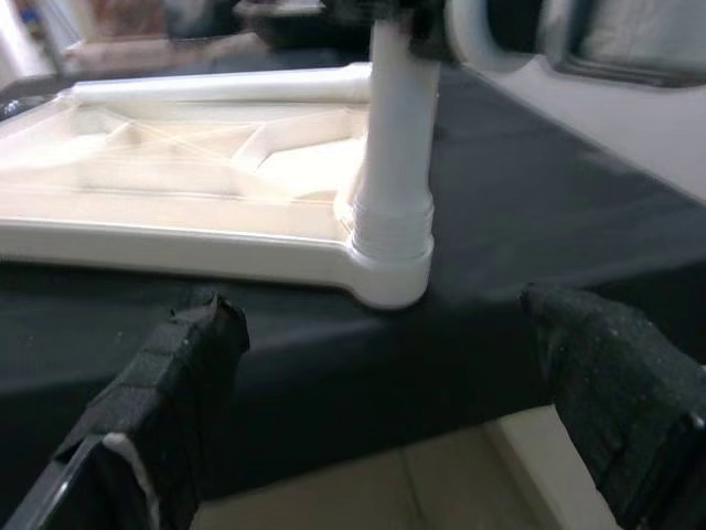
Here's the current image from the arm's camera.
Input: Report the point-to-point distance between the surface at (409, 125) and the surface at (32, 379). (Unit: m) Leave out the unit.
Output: 0.250
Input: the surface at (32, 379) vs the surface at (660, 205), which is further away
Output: surface at (660, 205)
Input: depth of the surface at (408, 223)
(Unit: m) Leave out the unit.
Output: 0.252
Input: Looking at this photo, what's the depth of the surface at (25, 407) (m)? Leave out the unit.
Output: 0.239
